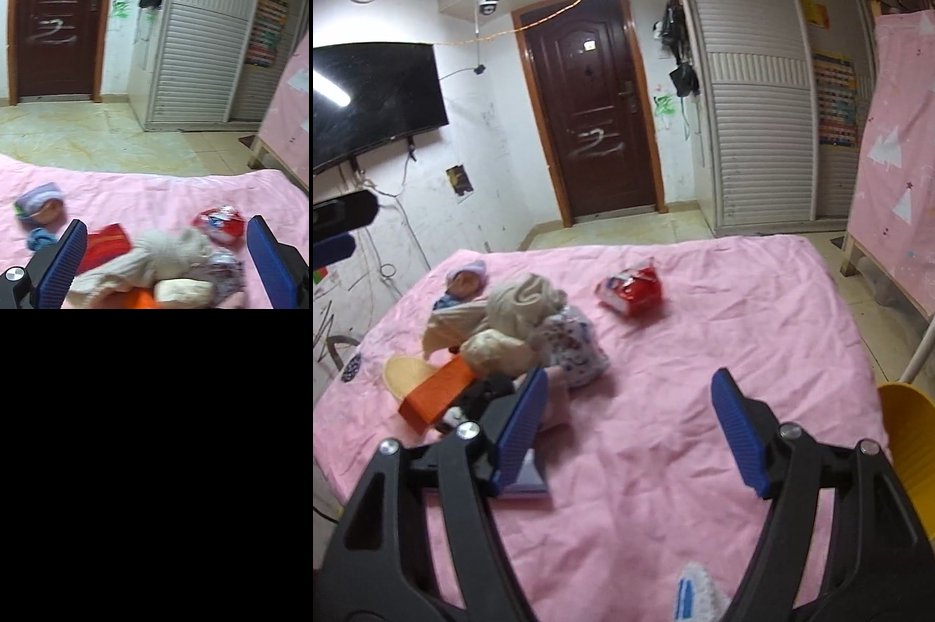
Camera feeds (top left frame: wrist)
Which object lies further away from the lens, the crumpled red wrapper at (220, 225) or the red packet at (107, 246)?
crumpled red wrapper
What's the spatial distance between the surface at (263, 4) and the purple hat at (39, 201) (m)? Leave out the unit.
2.21
So how far away from us is the surface at (263, 4) in this picture (m)? Leave out the unit.
1.73
Checking: how far is the purple hat at (39, 201) from my camera right now (m)? Leave out the unit.
0.27
Say the depth of the surface at (46, 108). [m] Leave out the unit.
2.18
Which is nearest the camera out of the surface at (120, 70) and the surface at (218, 154)?
surface at (218, 154)
Say whether the surface at (288, 153) is located less than 1 m from the camera that shot this.
no
What's the camera's distance to the surface at (177, 116) (m)? Leave out the unit.
2.09
